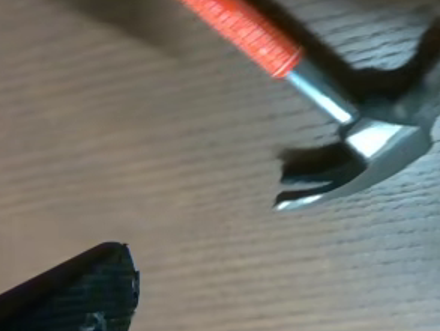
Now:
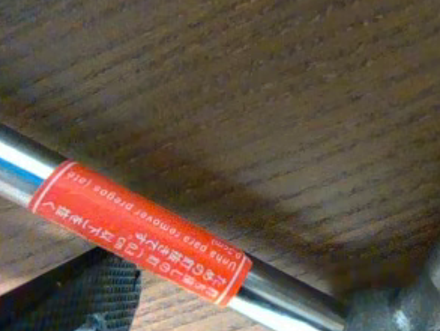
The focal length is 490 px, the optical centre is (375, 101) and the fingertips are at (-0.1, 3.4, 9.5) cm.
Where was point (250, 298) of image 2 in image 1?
[299, 75]
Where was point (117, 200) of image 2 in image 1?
out of view
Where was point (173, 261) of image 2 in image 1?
[256, 35]
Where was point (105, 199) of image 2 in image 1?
out of view
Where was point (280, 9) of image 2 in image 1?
out of view
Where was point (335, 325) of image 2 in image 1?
[352, 107]
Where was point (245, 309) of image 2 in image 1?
[295, 82]
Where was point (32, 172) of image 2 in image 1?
out of view
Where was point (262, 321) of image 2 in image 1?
[305, 90]
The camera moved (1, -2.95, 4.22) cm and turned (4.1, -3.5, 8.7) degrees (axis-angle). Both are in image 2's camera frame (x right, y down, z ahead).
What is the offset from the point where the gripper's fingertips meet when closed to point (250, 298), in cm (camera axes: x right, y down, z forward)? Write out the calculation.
In image 1: (299, 75)
Lens distortion: small
Corrected for the turn = (299, 75) rotated by (-4.1, 3.5, -8.7) degrees = (329, 119)
Disparity in y = 119 - 298 = -179 px
Pixels from centre = 119 - 101 = 18 px
Depth = (focal length · move down - pixels from centre · move ahead) / disparity = (490 · (-2.95) - 18 · 4.22) / (-179) = (-1445.5 - 75.96) / (-179) = -1521.46 / (-179) = 8.5 cm
Right of the camera = (x - centre x) · depth / focal length = (250 - 375) · 8.5 / 490 = -2.2 cm
Down from the camera = (y - centre y) · depth / focal length = (298 - 101) · 8.5 / 490 = 3.4 cm
Offset = (right, down, depth) - fingertips = (-2.2, 3.4, 8.5) - (-0.1, 3.4, 9.5) = (-2.1, 0.0, -1.0) cm
Is that point where the fingertips would close? maybe
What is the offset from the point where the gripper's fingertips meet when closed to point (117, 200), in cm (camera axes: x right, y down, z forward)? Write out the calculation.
In image 1: out of view, so can't triangulate
Depth ≈ 7.9 cm
Right of the camera = (x - centre x) · depth / focal length = (117 - 375) · 7.9 / 490 = -4.2 cm
Down from the camera = (y - centre y) · depth / focal length = (200 - 101) · 7.9 / 490 = 1.6 cm
Offset = (right, down, depth) - fingertips = (-4.2, 1.6, 7.9) - (-0.1, 3.4, 9.5) = (-4.1, -1.8, -1.6) cm
Is that point where the fingertips would close? no
